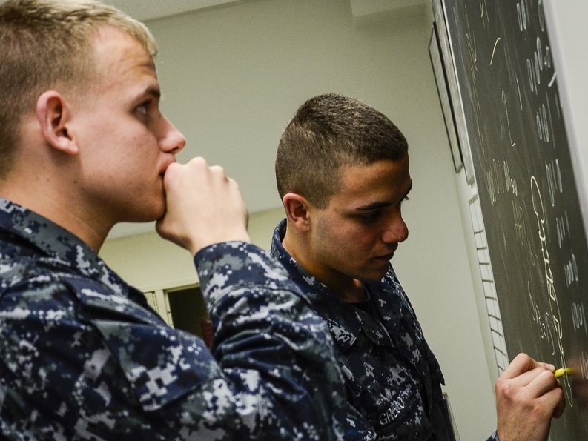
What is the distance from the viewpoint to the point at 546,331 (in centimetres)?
125

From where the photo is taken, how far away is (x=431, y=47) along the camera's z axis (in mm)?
3530

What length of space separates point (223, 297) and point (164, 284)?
11.6ft

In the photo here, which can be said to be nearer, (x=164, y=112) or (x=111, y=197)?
(x=111, y=197)

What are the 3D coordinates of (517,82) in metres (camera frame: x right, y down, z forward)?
(0.31, -0.19, 1.03)

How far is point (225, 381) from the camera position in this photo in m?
0.70

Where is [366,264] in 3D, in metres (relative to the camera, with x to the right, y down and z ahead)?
(0.14, 0.08, 1.42)

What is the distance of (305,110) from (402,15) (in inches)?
100

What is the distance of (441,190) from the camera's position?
13.2 feet

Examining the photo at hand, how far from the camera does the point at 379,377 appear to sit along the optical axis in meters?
1.37

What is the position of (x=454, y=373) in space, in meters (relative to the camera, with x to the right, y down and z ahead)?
(0.88, 0.84, 4.00)

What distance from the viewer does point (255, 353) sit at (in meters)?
0.73

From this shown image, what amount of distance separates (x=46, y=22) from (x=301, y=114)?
0.83 m

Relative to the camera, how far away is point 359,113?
1.50 meters

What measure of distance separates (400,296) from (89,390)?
3.24 feet

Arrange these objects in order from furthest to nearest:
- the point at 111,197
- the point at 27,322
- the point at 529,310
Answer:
the point at 529,310 > the point at 111,197 > the point at 27,322

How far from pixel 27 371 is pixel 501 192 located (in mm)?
1035

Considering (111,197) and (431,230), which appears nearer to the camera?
(111,197)

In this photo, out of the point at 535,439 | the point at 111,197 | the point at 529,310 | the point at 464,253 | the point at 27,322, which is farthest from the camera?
the point at 464,253

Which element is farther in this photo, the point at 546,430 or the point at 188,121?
the point at 188,121

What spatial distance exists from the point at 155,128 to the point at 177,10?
11.6 feet

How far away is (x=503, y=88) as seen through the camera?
115cm

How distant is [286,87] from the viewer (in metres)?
4.14
